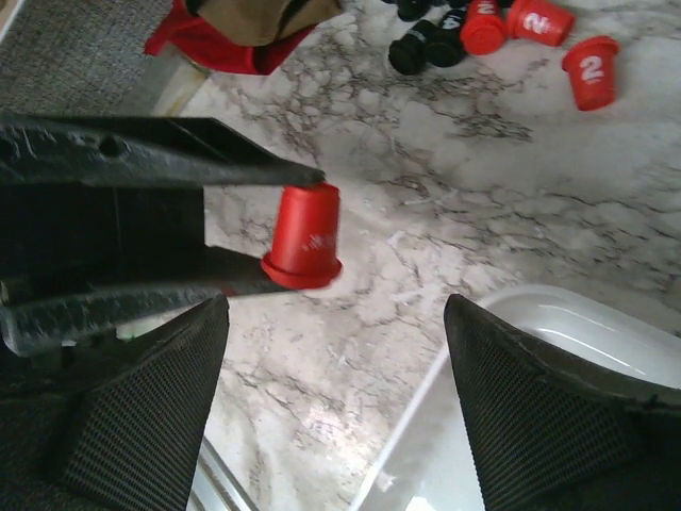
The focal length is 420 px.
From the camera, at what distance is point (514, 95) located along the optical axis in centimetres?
33.6

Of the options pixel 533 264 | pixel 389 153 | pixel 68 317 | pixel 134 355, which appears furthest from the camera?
pixel 389 153

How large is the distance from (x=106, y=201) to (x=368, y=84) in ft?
1.01

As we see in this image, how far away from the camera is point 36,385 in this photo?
0.235 feet

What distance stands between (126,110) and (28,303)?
55.8 centimetres

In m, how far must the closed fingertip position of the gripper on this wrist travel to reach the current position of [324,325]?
0.23

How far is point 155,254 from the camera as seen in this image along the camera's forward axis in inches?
8.20

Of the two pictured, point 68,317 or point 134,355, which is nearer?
point 134,355

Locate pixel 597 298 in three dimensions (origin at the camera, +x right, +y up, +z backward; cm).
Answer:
(16.6, -2.7, -26.9)

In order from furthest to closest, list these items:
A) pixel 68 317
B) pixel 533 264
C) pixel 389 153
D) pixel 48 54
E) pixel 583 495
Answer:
pixel 48 54 > pixel 389 153 > pixel 533 264 > pixel 68 317 > pixel 583 495

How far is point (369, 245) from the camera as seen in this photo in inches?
14.60

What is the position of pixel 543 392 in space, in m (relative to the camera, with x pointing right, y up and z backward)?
(0.038, -0.026, -0.079)

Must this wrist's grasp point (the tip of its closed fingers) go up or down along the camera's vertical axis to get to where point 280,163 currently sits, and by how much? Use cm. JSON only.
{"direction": "up", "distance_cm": 5.8}

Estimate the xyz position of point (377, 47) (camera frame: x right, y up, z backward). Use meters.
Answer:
(0.035, 0.216, -0.427)

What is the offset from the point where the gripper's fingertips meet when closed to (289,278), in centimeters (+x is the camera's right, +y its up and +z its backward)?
(-1.6, 0.9, -2.5)

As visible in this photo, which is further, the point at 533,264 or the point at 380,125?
the point at 380,125

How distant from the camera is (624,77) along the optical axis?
0.30m

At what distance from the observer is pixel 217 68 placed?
0.55 m

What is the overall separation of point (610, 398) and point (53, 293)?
19.0cm

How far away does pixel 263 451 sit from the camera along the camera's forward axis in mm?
370

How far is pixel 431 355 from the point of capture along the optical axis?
31.6 cm

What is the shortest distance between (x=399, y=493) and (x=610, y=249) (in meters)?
0.22

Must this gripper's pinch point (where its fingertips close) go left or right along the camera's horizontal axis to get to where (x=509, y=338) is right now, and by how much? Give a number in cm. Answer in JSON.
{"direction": "right", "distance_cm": 4.7}

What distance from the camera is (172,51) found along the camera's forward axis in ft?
1.88

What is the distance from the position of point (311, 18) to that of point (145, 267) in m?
0.39

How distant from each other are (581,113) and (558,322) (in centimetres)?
15.7

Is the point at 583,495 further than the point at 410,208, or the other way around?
the point at 410,208
